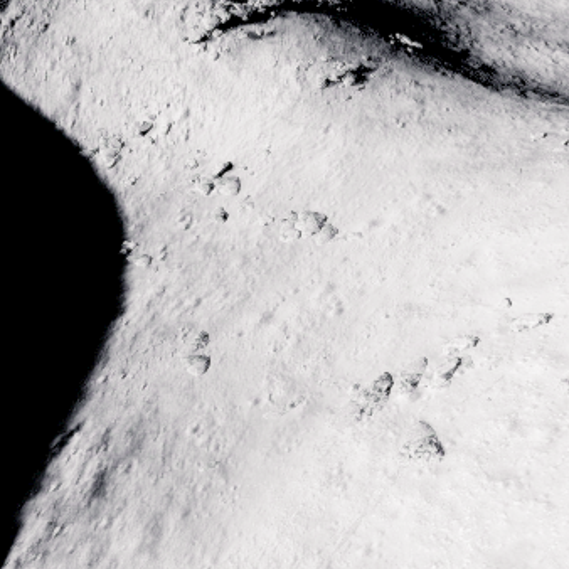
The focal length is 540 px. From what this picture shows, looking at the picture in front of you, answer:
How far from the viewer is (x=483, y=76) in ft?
150

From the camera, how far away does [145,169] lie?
42.3 meters

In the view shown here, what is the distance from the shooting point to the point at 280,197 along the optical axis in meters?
35.6

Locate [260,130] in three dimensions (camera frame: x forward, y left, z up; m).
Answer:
(41.40, 1.65, 11.83)

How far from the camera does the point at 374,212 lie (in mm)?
30112

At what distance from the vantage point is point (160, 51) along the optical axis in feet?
158

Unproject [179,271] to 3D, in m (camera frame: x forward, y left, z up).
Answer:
(32.51, 5.86, 0.83)

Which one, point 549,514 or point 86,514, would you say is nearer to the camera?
point 549,514

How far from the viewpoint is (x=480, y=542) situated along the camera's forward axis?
32.0 ft

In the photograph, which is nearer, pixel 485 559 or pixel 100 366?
pixel 485 559

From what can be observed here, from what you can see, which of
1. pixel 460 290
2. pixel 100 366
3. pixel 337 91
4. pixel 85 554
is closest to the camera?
pixel 85 554

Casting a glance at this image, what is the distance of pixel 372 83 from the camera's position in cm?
4296

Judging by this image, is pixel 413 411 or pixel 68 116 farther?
pixel 68 116

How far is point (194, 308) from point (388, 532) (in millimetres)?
18815

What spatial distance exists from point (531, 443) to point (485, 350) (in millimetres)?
4817

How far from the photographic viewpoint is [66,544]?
16823mm

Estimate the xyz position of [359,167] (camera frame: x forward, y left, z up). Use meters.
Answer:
(34.79, -5.03, 7.76)

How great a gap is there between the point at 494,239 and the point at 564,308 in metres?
7.27

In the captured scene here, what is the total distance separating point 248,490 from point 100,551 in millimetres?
4346

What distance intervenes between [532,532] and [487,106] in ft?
116

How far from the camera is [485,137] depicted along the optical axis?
1289 inches

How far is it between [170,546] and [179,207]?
26624 millimetres

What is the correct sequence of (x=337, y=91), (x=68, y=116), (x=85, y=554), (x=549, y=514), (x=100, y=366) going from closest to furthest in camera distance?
(x=549, y=514) < (x=85, y=554) < (x=100, y=366) < (x=337, y=91) < (x=68, y=116)
